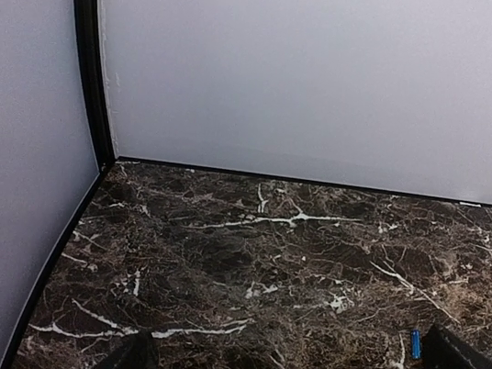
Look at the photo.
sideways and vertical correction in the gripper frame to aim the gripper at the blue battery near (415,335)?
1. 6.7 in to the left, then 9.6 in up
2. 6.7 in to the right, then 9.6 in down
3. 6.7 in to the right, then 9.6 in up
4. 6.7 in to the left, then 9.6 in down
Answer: 2
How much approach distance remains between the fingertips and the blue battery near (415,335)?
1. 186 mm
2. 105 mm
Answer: 1
